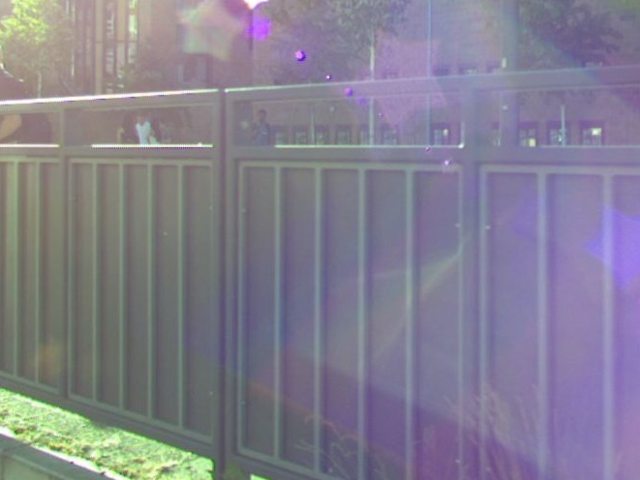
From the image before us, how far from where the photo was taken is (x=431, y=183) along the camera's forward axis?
704 inches

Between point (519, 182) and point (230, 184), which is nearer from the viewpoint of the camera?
point (519, 182)

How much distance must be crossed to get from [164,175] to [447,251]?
10.2 meters

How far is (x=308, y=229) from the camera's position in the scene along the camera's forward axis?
1570 cm

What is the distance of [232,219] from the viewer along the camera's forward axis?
1762 cm

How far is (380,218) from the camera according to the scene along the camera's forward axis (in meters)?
15.1

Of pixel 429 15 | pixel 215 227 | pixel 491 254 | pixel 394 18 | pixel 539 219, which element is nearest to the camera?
pixel 491 254

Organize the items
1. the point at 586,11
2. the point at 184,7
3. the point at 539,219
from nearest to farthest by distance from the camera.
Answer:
the point at 539,219, the point at 586,11, the point at 184,7

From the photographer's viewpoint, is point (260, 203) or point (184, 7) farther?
point (184, 7)

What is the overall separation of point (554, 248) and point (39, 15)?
1780 centimetres

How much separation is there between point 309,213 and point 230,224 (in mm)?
1643

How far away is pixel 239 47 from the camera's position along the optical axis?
152 feet

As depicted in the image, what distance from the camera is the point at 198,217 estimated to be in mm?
18354

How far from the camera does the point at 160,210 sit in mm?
19229

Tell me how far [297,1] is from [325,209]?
2006 centimetres

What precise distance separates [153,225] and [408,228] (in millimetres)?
4699

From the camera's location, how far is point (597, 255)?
1173 cm

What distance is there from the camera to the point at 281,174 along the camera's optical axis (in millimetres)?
20693

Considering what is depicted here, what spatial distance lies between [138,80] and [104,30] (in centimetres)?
4616

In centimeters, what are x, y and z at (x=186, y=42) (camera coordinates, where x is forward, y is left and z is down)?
(4831, 669, -968)

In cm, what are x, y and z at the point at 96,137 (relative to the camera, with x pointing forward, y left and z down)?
(255, 58, -26)

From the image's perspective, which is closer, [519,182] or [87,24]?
[519,182]

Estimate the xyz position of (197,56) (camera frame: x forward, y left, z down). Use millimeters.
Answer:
(48632, 6163, -8996)
